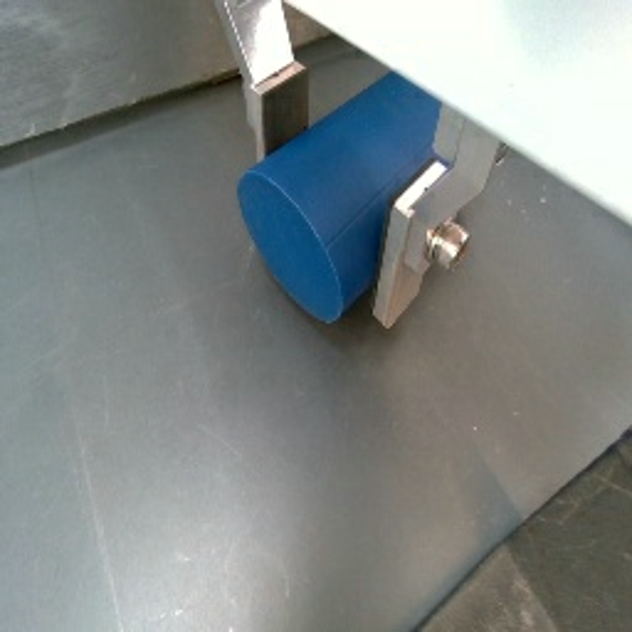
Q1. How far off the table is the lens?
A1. 12.2 cm.

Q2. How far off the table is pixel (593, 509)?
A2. 2.5 cm.

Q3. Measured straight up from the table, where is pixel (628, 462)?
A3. 3.4 cm.

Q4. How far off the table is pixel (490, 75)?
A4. 8.7 cm.

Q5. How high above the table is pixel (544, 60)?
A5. 9.1 cm.

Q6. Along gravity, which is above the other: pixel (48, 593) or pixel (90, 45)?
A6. Pixel (90, 45).

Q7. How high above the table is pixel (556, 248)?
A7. 0.0 cm.

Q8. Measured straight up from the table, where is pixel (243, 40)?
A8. 5.4 cm.

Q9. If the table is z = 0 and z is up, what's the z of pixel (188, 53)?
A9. 1.6 cm.

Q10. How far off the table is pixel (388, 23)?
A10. 8.5 cm.

